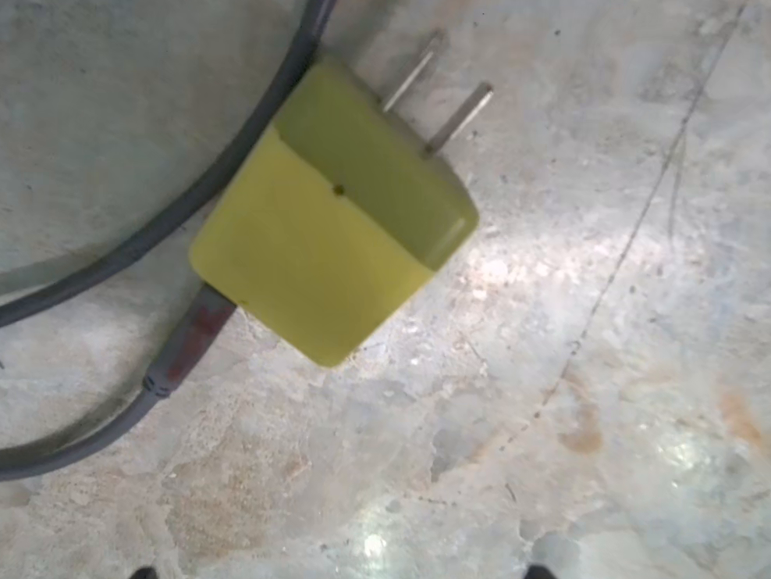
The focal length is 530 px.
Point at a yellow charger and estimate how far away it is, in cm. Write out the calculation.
Location: (346, 214)
Endpoints: (271, 120), (452, 253)
Span in pixels = √((452 − 271)² + (253 − 120)²) = 225 px
Real span ≈ 4.0 cm
Depth = focal length × real span / span in pixels = 530 × 4.0 / 225 = 9.4 cm
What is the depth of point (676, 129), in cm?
11.5
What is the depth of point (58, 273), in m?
0.132
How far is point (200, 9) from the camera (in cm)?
10.7
